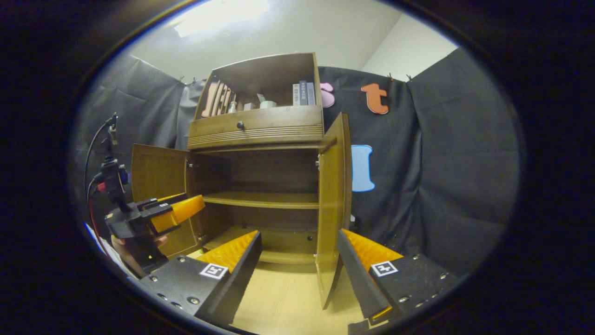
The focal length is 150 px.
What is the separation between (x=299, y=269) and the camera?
1.802 ft

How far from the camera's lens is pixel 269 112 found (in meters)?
0.50

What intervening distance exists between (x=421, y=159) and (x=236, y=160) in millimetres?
1187

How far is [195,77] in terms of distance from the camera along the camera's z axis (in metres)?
0.90

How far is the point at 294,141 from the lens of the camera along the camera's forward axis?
483 mm

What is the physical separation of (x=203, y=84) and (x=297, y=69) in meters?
0.84

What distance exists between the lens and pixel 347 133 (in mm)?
195

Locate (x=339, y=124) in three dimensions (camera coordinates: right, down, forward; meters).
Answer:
(0.062, -0.079, 0.210)

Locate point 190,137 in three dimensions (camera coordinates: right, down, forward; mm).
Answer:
(-466, -162, 507)

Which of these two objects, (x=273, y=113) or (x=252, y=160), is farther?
(x=252, y=160)

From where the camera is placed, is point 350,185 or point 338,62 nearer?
point 350,185

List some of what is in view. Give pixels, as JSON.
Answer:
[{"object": "wooden floor", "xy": [287, 302]}]

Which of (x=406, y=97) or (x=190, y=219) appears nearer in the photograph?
(x=190, y=219)

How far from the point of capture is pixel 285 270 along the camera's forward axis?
0.54 metres

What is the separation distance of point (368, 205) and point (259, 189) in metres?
0.67

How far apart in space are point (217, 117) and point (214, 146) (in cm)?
13.7

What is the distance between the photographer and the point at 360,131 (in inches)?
32.99

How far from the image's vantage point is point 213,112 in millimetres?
693
